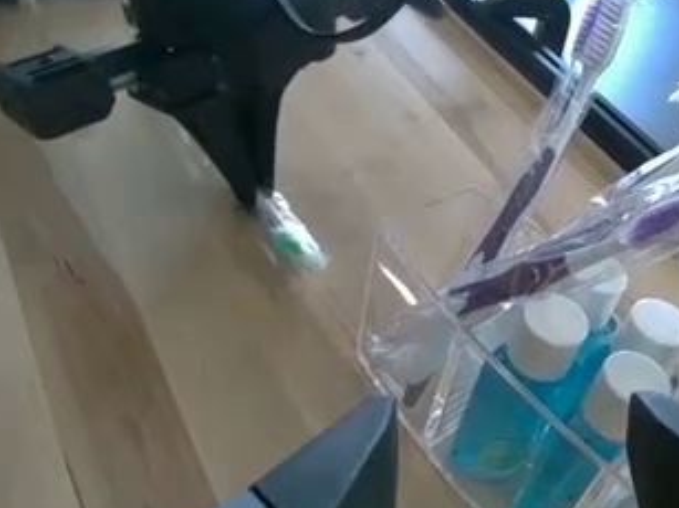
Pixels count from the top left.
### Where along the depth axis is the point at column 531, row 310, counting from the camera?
about 22.8 cm

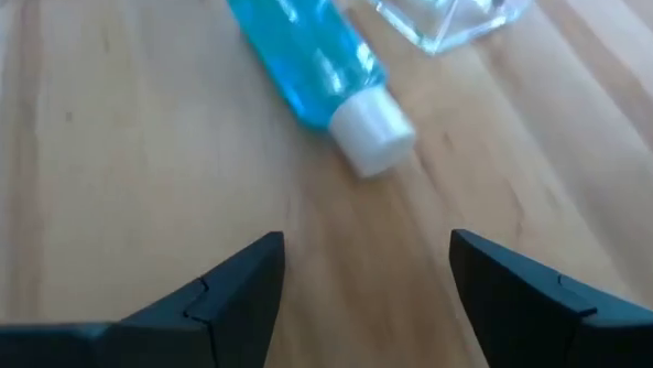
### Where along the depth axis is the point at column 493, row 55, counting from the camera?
about 14.2 cm

